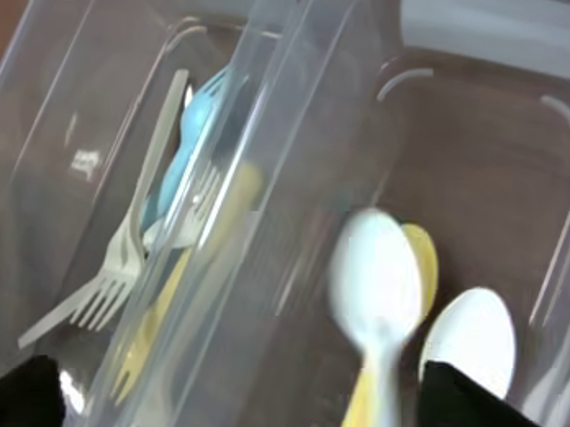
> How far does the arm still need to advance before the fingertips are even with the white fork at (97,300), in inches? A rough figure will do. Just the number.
7
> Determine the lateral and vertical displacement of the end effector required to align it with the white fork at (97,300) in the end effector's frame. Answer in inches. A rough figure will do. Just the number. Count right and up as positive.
-3, -5
